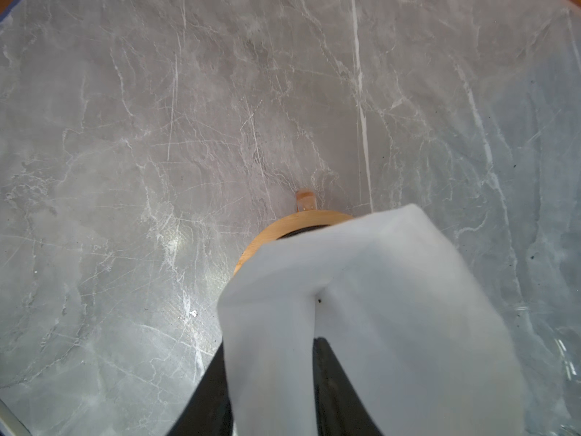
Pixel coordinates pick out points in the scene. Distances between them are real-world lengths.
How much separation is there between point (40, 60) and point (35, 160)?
115 millimetres

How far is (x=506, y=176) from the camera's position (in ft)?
0.878

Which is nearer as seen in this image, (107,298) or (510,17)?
(107,298)

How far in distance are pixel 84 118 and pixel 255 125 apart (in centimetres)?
20.0

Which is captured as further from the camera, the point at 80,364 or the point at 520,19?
the point at 520,19

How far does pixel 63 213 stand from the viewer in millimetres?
261

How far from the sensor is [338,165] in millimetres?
267

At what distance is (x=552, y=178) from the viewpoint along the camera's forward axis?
0.879 ft

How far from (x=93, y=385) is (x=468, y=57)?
1.710 feet

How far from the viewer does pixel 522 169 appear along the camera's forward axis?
0.268 m

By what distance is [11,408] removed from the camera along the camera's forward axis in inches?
9.75

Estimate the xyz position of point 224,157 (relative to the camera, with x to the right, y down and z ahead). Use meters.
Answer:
(-0.073, -0.063, 0.266)

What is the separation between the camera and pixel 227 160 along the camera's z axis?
0.266 m

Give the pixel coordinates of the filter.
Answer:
(391, 302)

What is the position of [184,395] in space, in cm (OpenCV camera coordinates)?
(-11.0, 17.0, 25.0)

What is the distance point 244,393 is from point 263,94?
269 mm

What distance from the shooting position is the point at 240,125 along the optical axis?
269 millimetres
